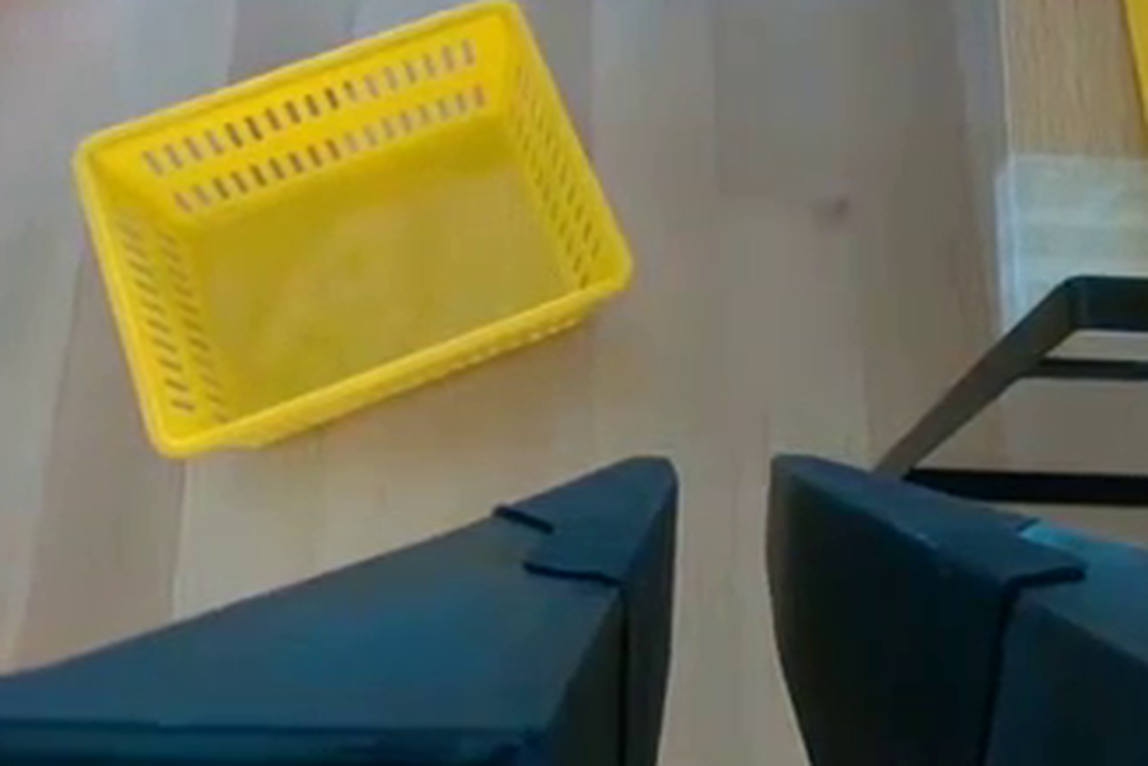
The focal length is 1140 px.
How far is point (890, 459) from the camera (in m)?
0.38
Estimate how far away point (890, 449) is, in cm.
38.1
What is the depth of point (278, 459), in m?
0.39
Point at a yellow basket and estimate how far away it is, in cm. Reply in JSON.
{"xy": [348, 215], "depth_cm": 41.7}
